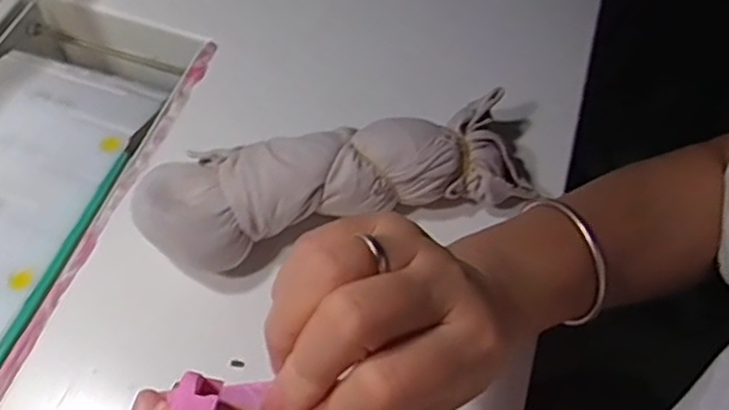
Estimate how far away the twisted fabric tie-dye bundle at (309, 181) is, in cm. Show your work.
Edges: (136, 227), (502, 138)
Actual size ≈ 21.4 cm
Size in the image = sqrt((502 - 136)^2 + (227 - 138)^2) = 377 px
Focal length ≈ 690 px
Distance from the camera = focal length * actual size / size in the image = 690 * 21.4 / 377 = 39.2 cm
